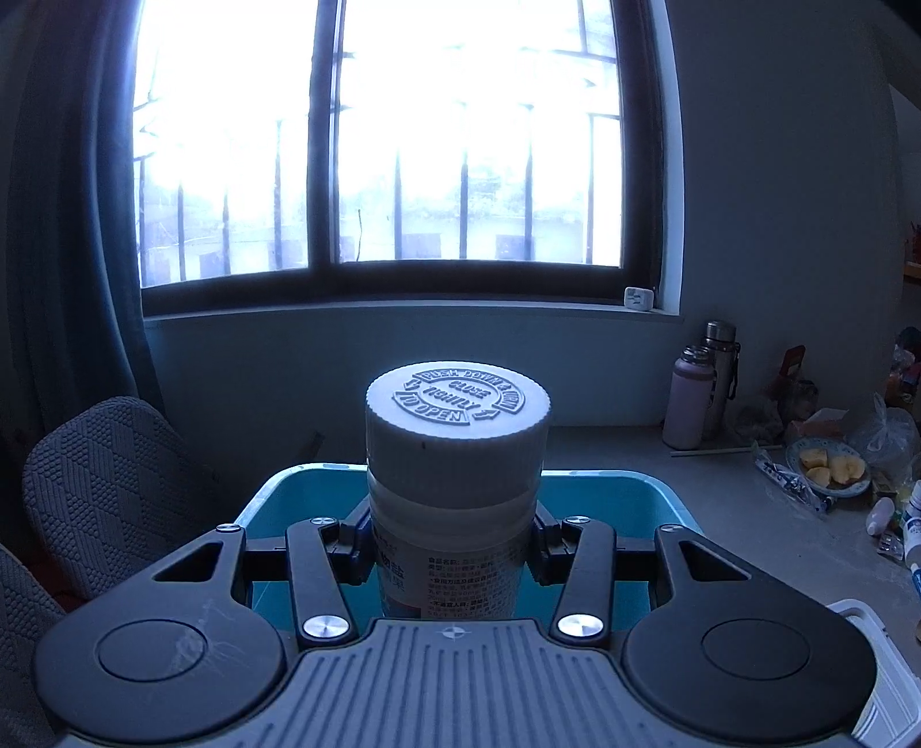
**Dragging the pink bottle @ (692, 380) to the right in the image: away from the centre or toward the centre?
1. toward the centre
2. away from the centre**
2

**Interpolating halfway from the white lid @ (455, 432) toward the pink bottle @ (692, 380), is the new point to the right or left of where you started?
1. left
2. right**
2

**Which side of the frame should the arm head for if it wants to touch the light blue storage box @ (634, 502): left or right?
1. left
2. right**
2

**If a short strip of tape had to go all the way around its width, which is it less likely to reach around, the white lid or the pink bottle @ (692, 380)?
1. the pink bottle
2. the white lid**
1

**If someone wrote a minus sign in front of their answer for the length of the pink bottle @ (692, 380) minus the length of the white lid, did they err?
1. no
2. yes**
2

